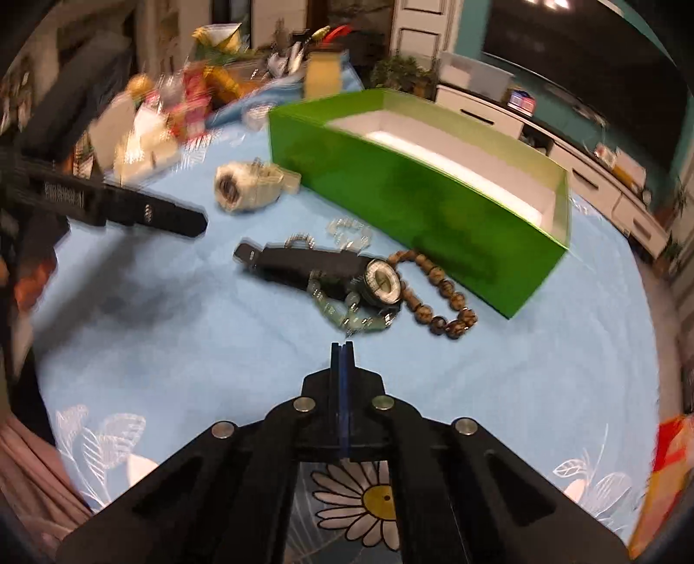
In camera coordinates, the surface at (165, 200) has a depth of 11.4 centimeters.
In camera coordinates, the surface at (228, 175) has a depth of 20.3 centimeters.
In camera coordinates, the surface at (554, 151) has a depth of 113.9 centimeters.
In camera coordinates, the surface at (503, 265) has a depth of 15.1 centimeters.
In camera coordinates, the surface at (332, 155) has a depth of 19.9 centimeters.
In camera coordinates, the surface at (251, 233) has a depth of 20.8 centimeters.
